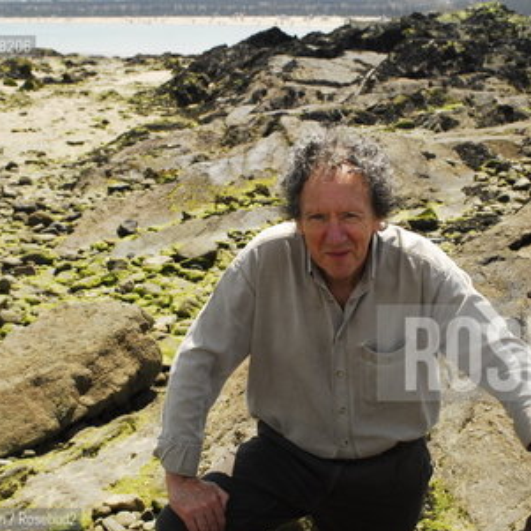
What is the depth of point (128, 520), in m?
5.293
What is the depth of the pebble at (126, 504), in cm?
541.0
